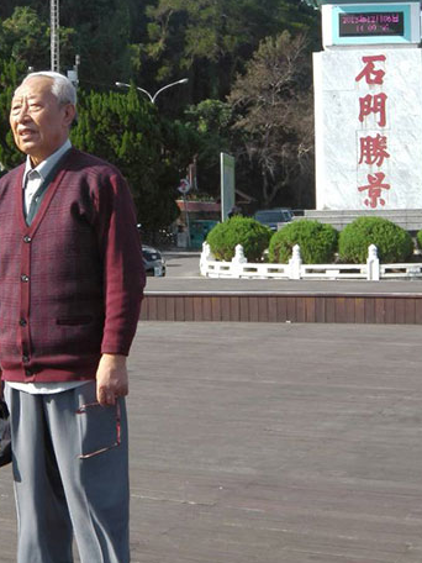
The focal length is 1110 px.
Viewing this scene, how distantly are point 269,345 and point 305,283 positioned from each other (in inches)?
334

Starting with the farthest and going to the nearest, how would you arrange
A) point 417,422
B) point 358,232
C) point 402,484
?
point 358,232 > point 417,422 > point 402,484

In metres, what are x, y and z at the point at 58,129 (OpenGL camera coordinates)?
(-0.50, 0.50, -3.63)

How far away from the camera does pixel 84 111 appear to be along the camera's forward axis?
128ft

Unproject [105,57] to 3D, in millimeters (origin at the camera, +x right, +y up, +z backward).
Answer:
(-5768, 12248, -60537)

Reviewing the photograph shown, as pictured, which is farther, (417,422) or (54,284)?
(417,422)

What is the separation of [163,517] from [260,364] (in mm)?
4965

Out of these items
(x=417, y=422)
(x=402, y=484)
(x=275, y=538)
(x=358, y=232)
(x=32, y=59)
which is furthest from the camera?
(x=32, y=59)

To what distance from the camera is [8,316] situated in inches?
145

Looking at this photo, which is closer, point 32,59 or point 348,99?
point 348,99

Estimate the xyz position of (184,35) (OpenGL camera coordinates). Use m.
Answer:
(-1.44, 13.41, -60.23)

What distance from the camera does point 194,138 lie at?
136 feet

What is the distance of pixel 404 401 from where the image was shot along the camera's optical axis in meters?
7.95

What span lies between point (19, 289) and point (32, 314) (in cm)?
10

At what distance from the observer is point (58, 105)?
361 centimetres

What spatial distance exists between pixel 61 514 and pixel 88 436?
0.37 meters

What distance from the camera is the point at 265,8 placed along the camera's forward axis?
199ft

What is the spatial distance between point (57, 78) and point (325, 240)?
61.8 feet

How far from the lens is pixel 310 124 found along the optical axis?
5373 centimetres

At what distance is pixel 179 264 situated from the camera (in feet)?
104

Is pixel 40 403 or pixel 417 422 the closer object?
pixel 40 403

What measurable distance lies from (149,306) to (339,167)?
504 inches

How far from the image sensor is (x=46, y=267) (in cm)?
354
